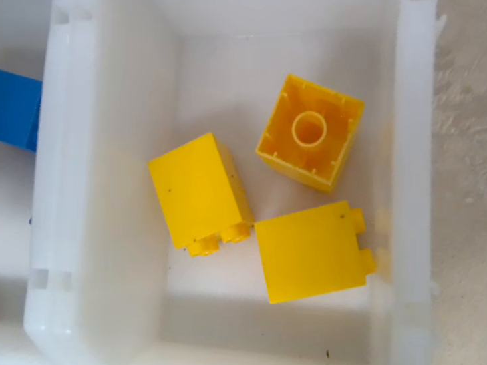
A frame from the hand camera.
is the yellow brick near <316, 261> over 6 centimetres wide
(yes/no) No.
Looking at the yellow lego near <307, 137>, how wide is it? 3.3 centimetres.
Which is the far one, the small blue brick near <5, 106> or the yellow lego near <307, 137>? The small blue brick.
